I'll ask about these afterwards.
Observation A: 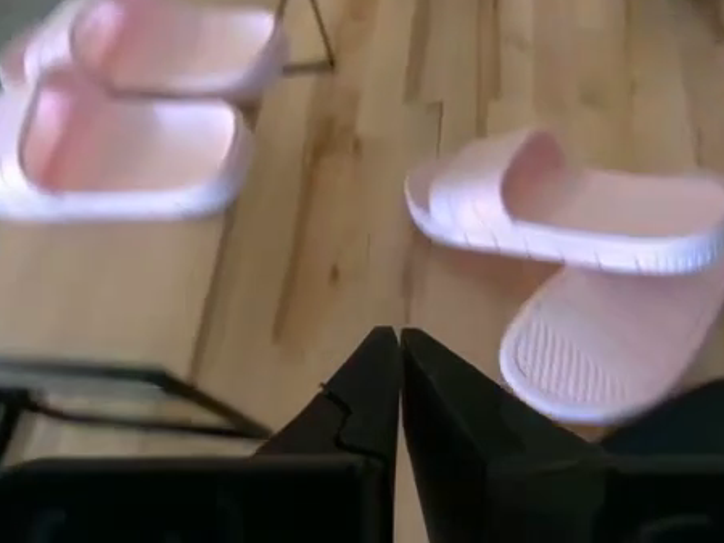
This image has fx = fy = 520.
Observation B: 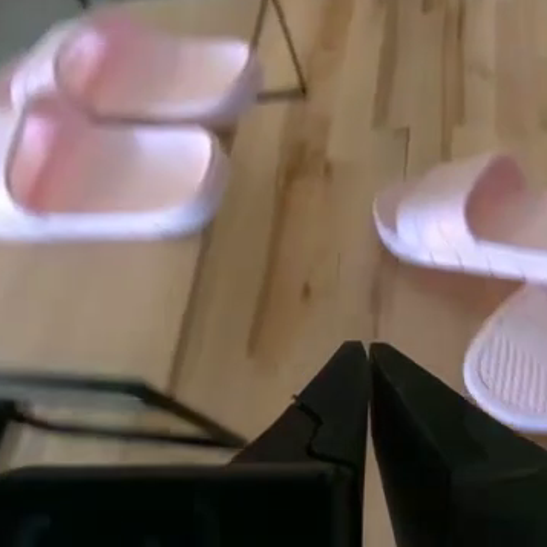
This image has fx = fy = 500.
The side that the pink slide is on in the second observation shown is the right.
